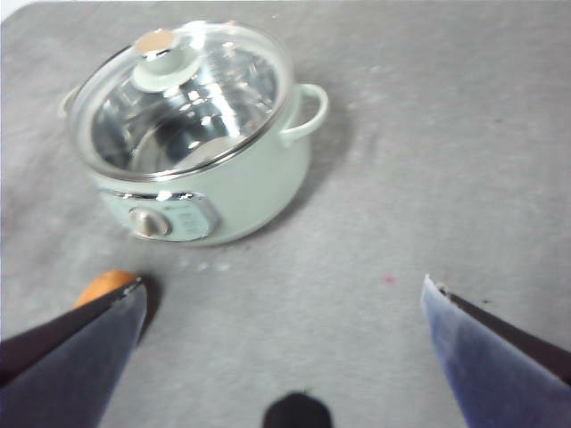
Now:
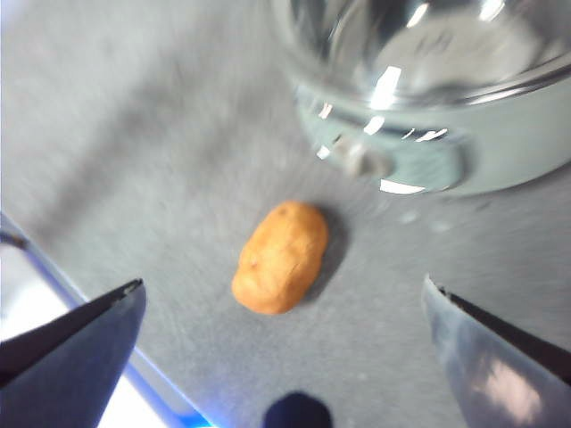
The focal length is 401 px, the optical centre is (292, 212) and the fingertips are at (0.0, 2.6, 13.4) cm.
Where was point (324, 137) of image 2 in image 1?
[123, 214]
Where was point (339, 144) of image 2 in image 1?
[131, 214]
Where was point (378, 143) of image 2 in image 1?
[154, 206]
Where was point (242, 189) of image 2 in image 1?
[72, 277]
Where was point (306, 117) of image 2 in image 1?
[108, 201]
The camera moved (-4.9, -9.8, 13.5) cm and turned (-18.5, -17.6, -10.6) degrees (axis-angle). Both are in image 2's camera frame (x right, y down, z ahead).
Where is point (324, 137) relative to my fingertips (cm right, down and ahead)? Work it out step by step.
Same point in image 1: (123, 214)
Lens distortion: small
With the camera's turn undone = (123, 214) rotated by (18.5, 17.6, 10.6) degrees = (264, 65)
Disparity in y = 65 − 137 = -72 px
Pixels from centre = 65 − 212 = -147 px
Depth = (focal length × move down − pixels from centre × move ahead) ÷ disparity = (401 × (-9.8) − (-147) × 13.5) ÷ (-72) = (-3929.8 − (-1984.5)) ÷ (-72) = -1945.3 ÷ (-72) = 27.0 cm
Right of the camera = (x − centre x) × depth ÷ focal length = (324 − 292) × 27.0 ÷ 401 = 2.2 cm
Down from the camera = (y − centre y) × depth ÷ focal length = (137 − 212) × 27.0 ÷ 401 = -5.0 cm
Offset = (right, down, depth) − fingertips = (2.2, -5.0, 27.0) − (0.0, 2.6, 13.4) = (2.2, -7.6, 13.6) cm
Would closing now pinch that exact spot? no
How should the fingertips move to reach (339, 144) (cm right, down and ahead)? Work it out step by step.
Same point in image 1: (131, 214)
Lens distortion: small
With the camera's turn undone = (131, 214) rotated by (18.5, 17.6, 10.6) degrees = (271, 66)
Disparity in y = 66 − 144 = -78 px
Pixels from centre = 66 − 212 = -146 px
Depth = (focal length × move down − pixels from centre × move ahead) ÷ disparity = (401 × (-9.8) − (-146) × 13.5) ÷ (-78) = (-3929.8 − (-1971)) ÷ (-78) = -1958.8 ÷ (-78) = 25.1 cm
Right of the camera = (x − centre x) × depth ÷ focal length = (339 − 292) × 25.1 ÷ 401 = 2.9 cm
Down from the camera = (y − centre y) × depth ÷ focal length = (144 − 212) × 25.1 ÷ 401 = -4.3 cm
Offset = (right, down, depth) − fingertips = (2.9, -4.3, 25.1) − (0.0, 2.6, 13.4) = (2.9, -6.9, 11.7) cm
Would closing now pinch that exact spot? no
